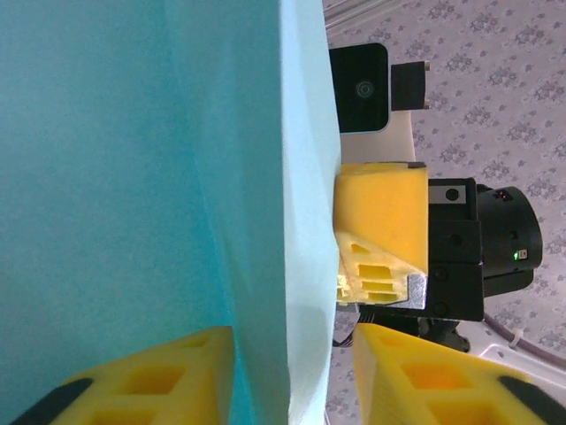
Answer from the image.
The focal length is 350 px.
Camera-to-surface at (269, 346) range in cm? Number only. 7.5
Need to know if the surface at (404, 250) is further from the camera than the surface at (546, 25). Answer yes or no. No.
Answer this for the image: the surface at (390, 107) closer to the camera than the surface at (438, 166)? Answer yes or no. Yes.
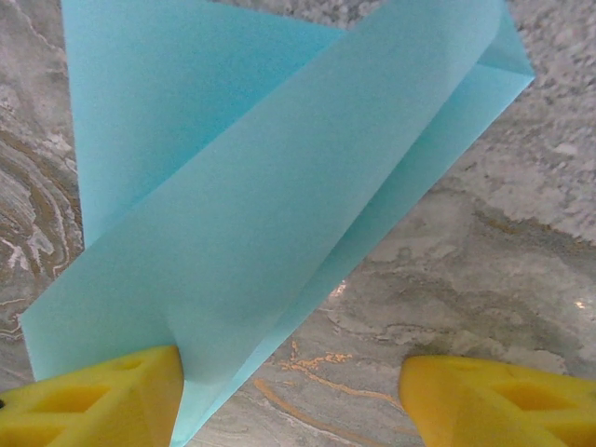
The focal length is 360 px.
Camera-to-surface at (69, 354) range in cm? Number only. 9.4
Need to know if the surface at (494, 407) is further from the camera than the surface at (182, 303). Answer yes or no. No.
